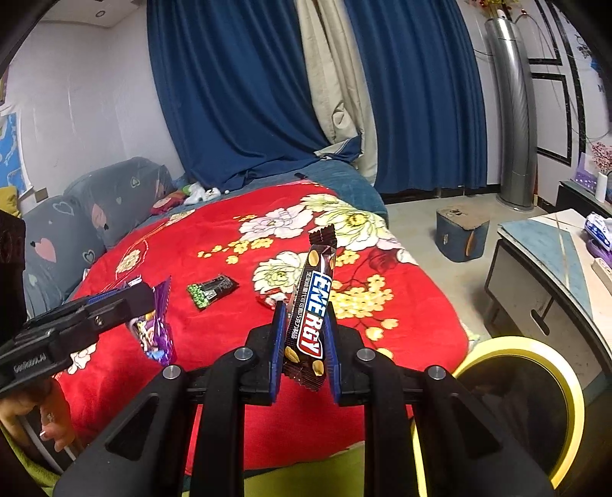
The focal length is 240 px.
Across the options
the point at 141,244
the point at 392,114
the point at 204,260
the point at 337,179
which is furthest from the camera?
the point at 392,114

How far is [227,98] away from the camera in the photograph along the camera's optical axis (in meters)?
1.400

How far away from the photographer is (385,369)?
69 mm

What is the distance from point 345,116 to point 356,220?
136.8 centimetres

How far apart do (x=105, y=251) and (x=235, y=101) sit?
53.78 inches

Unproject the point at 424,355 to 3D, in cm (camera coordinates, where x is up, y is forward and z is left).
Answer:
(-10.1, 18.9, -11.6)

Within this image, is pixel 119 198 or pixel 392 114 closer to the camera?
pixel 119 198

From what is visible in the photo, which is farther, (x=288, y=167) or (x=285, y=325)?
(x=288, y=167)

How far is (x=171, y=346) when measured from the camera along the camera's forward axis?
98 millimetres

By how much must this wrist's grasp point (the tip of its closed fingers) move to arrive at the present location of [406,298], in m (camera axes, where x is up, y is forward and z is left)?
(-0.018, 0.123, -0.118)

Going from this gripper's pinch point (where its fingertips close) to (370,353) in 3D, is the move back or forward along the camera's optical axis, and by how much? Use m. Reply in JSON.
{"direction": "back", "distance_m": 0.052}

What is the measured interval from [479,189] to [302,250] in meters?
2.231

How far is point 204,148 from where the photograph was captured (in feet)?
4.844

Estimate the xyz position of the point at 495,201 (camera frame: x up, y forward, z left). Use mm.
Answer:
(470, 1620, -1788)

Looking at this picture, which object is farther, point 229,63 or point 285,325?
point 229,63

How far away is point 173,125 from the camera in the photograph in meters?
1.401

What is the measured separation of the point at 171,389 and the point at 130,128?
233.8cm

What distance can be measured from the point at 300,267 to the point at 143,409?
0.322m

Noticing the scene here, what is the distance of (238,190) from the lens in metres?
1.356

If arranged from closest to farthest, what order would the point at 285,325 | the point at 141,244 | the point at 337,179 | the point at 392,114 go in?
the point at 285,325 < the point at 141,244 < the point at 337,179 < the point at 392,114

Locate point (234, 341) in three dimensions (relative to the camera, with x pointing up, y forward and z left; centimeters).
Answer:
(-10.2, 24.2, 7.9)

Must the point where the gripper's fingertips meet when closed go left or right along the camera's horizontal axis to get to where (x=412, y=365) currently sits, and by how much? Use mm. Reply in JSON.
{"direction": "right", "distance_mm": 101}

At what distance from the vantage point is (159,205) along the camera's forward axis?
1366mm

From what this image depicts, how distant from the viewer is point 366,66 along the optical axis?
1.324 metres

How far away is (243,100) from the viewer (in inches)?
56.64

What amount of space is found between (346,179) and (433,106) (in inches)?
47.63

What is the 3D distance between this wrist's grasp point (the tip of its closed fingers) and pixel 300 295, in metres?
0.025
